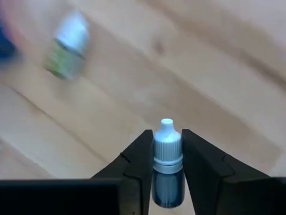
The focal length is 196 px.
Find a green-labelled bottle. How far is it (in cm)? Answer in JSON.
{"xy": [65, 53], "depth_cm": 14.2}
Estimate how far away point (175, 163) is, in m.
0.095
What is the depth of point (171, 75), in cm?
15.2
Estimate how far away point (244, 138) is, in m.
0.151
